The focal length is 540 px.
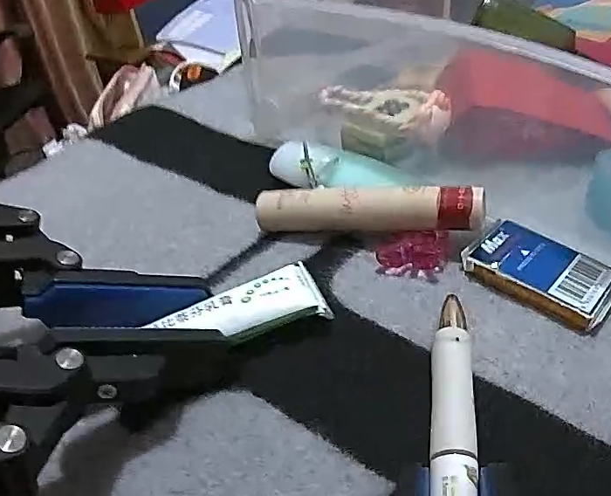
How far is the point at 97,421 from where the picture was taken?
0.15 meters

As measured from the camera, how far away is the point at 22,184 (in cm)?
28.7

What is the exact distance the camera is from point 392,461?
0.418 ft

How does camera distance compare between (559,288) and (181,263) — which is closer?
(559,288)

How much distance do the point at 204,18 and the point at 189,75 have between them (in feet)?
0.88

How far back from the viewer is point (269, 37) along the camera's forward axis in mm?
221

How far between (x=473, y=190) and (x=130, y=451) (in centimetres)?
13.4

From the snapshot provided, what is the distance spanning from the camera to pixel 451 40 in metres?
0.16

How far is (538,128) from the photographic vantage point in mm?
154

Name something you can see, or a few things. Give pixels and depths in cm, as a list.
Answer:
- dark green bottle [527, 19]: 25.3 cm
- barcode [586, 285]: 15.4 cm

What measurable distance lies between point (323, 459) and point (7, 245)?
116mm

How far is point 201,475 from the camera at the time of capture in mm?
134

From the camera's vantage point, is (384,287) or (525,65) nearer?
(525,65)

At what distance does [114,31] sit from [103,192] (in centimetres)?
102.6

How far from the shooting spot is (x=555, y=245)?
16.9 cm

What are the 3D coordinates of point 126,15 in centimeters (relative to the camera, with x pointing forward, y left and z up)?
(102.4, 40.0, 49.4)

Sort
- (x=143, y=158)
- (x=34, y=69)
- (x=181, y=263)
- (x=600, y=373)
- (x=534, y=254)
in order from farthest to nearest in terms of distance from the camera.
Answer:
(x=34, y=69), (x=143, y=158), (x=181, y=263), (x=534, y=254), (x=600, y=373)

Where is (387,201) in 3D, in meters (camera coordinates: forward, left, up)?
(0.181, -0.027, 0.016)
